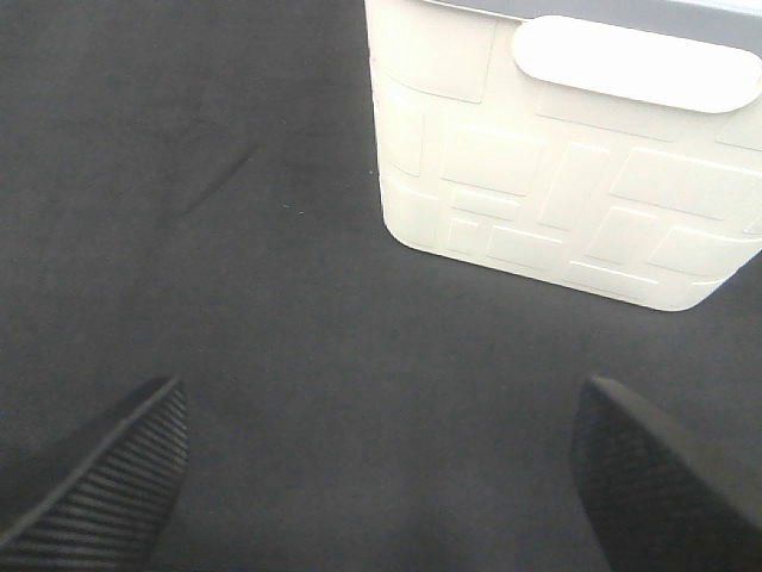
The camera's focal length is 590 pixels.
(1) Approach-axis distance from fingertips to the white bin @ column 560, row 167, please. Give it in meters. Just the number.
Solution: 0.180
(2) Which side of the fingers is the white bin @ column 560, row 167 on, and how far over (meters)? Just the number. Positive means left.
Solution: -0.089
